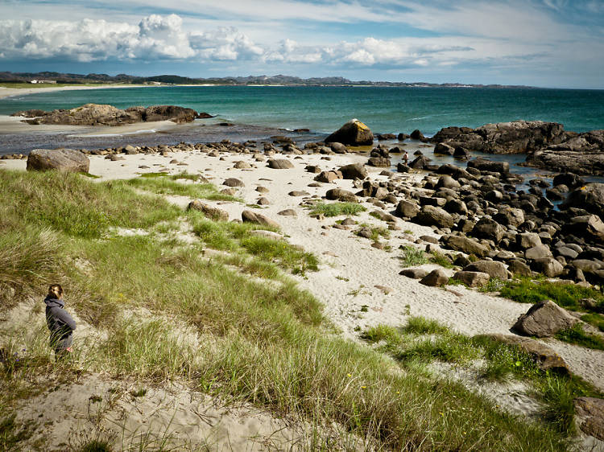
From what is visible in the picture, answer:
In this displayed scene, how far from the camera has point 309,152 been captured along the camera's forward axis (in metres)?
38.0

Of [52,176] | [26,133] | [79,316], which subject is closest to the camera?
[79,316]

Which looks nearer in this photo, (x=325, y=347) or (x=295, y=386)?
(x=295, y=386)

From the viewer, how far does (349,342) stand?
286 inches

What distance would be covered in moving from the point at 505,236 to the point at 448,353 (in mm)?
10696

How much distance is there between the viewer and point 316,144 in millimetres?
41531

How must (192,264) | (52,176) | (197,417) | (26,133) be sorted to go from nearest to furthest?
(197,417) < (192,264) < (52,176) < (26,133)

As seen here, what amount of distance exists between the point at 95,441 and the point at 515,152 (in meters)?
47.2

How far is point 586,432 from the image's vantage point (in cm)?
545

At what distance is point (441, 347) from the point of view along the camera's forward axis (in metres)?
7.61

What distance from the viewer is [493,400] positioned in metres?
6.11

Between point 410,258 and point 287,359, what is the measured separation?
8870mm

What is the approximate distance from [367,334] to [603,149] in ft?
136

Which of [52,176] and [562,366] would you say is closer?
[562,366]

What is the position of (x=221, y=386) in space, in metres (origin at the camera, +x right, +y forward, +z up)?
(-1.00, 4.28, -2.01)

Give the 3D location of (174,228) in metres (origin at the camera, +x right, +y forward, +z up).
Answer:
(-4.78, 12.79, -0.11)

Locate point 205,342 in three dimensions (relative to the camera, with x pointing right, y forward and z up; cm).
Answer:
(-165, 586, -199)

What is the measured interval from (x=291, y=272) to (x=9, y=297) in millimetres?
7235

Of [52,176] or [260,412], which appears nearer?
[260,412]

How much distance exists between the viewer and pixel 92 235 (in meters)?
10.5

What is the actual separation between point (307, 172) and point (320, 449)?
2470cm

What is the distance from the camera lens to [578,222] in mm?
16547

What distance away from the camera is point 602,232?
16.0m
